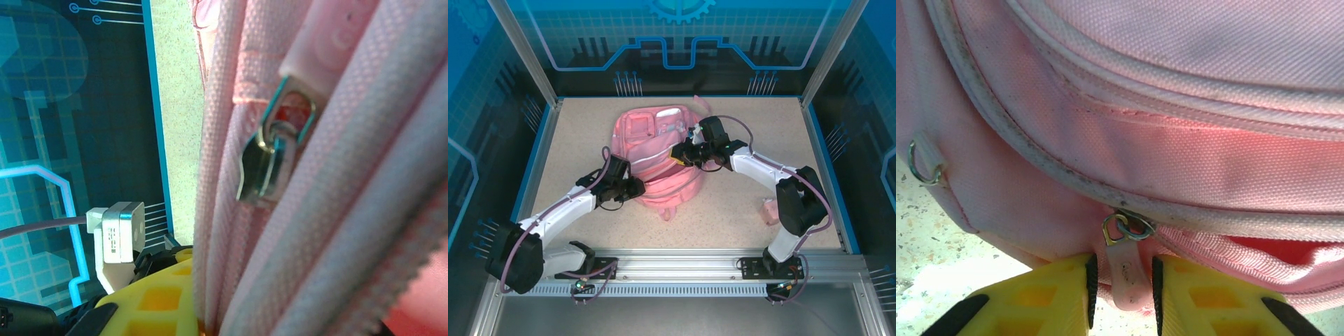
<question>In this wrist-cam shot, should you move up or down to point straight at the metal slider at pixel (1127, 227)?</question>
<answer>up</answer>
<question>How far do I need to slide sideways to line up with the metal slider at pixel (1127, 227) in cm? Use signs: + is right.</question>
<answer>+0.1</answer>
